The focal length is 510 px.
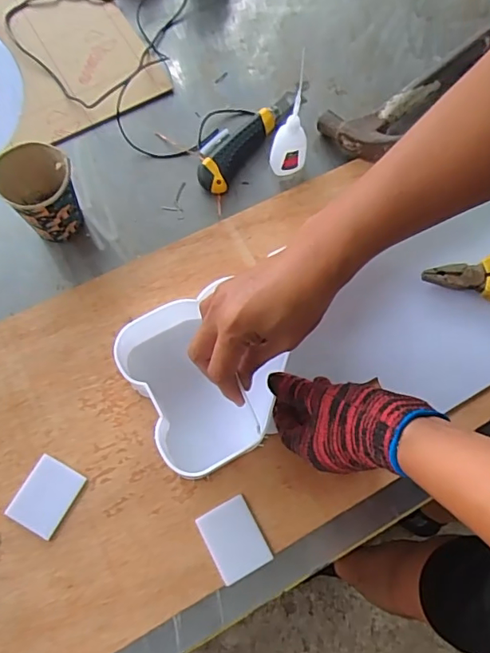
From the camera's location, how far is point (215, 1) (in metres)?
0.723

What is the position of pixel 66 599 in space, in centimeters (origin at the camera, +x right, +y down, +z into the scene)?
(-16.0, 24.5, 45.4)

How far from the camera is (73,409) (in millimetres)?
511

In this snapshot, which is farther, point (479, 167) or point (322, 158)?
point (322, 158)

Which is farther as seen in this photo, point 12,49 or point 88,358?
point 12,49

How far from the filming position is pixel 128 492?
48.6 cm

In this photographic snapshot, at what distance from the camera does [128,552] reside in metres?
0.467

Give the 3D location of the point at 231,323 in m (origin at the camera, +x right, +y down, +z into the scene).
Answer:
(-0.011, -0.002, 0.381)

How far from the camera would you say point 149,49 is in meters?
0.677

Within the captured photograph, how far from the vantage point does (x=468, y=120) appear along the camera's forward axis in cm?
33.6

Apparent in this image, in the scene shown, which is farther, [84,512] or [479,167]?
[84,512]

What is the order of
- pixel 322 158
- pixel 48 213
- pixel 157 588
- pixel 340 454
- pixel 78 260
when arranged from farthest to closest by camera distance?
pixel 322 158, pixel 78 260, pixel 48 213, pixel 157 588, pixel 340 454

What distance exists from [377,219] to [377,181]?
0.027 metres

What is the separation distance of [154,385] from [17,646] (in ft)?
0.837

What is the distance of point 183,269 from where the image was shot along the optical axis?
22.27 inches

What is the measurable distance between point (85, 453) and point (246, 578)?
0.193m

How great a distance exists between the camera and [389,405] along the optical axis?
0.388 m

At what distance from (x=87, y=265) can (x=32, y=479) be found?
0.240 meters

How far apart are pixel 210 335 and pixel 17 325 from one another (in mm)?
245

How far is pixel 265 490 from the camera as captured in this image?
48.8 centimetres

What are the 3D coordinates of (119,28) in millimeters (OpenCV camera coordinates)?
(-172, -406, 694)

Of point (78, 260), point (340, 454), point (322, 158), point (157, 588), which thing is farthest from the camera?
point (322, 158)

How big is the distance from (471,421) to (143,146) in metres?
0.497
